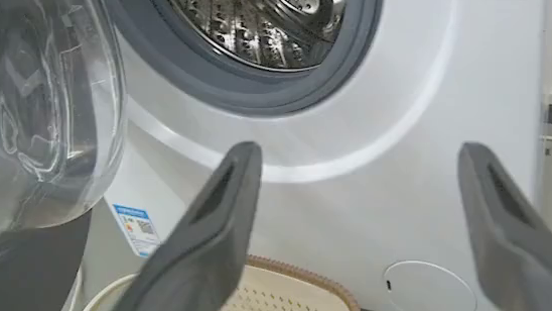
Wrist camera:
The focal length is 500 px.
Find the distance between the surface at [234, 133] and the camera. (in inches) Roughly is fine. Estimated at 24 inches.
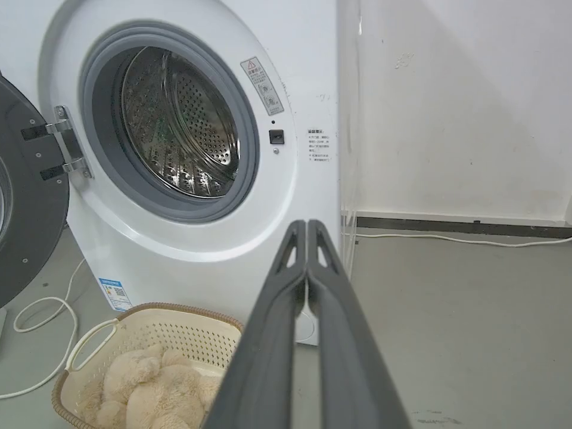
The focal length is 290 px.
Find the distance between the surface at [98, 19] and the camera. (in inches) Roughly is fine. Estimated at 17 inches.
